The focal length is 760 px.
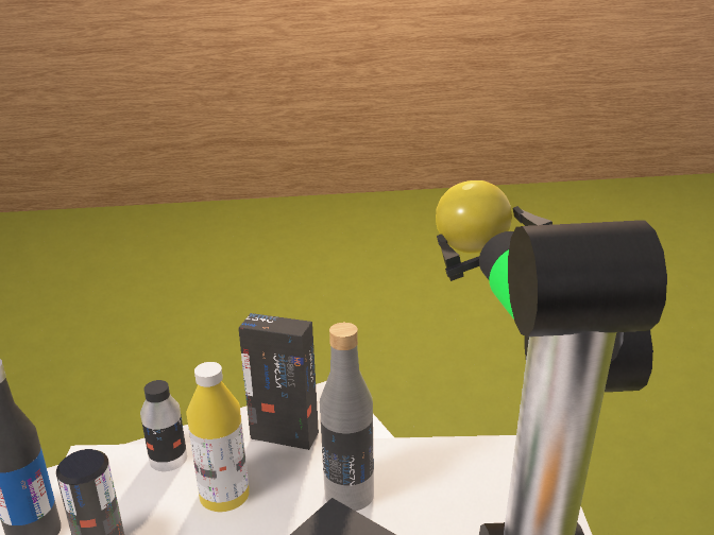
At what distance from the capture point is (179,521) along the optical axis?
0.884m

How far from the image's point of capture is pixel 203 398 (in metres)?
0.840

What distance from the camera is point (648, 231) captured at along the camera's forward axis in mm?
503

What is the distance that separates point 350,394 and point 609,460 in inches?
57.98

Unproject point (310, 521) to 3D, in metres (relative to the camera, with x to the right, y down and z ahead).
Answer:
(-0.046, 0.254, 0.761)

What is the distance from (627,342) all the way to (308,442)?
19.38 inches

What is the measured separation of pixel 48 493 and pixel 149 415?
0.143 m

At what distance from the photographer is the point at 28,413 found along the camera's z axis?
2303 millimetres

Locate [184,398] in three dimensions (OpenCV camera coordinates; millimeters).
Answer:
(-538, 409, 2358)

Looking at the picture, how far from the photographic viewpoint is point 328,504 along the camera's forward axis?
78.1cm

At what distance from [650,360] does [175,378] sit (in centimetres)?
203.6

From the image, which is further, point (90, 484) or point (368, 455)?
point (368, 455)

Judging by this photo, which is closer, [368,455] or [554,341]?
[554,341]

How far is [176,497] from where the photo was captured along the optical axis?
919 mm

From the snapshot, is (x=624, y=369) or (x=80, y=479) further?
(x=80, y=479)

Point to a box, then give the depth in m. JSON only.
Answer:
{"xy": [279, 380], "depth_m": 0.955}

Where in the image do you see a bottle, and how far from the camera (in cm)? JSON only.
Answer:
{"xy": [346, 424], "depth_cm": 83.8}

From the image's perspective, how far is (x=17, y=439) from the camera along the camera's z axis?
790 millimetres

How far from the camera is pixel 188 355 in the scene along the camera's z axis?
8.466 feet
